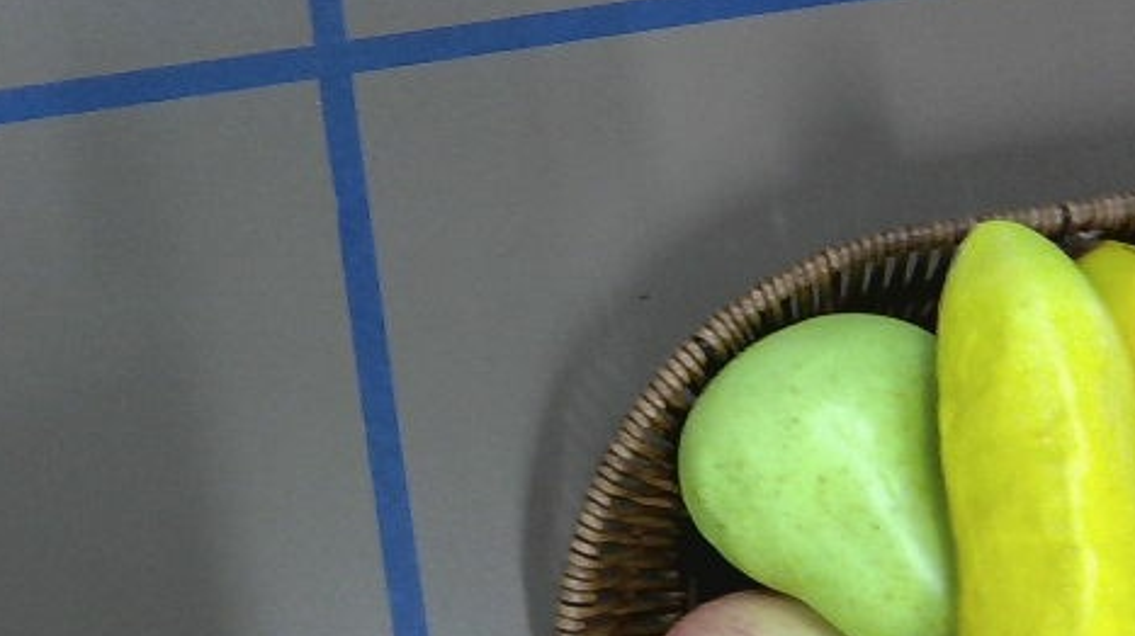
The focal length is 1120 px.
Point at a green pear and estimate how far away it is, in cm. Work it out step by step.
Pixel: (810, 472)
Opposite edges: (799, 324), (824, 617)
Size in the image = sqrt((824 - 799)**2 + (617 - 324)**2) = 294 px
Physical size ~ 6.9 cm
Depth = focal length * physical size / size in the image = 1120 * 6.9 / 294 = 26.3 cm
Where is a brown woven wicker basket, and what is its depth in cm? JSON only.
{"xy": [637, 569], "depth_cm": 30.8}
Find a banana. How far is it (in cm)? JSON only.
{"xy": [1070, 491], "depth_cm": 21.7}
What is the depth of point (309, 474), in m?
0.325
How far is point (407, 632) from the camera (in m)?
0.325
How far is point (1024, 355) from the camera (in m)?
0.231
